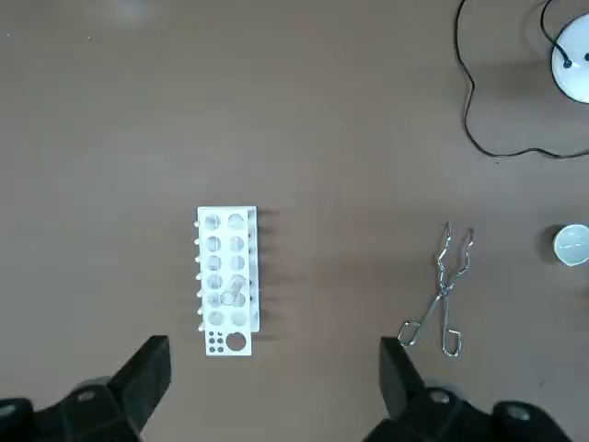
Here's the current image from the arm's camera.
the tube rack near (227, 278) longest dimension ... 22.6cm
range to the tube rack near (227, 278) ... 52.7cm
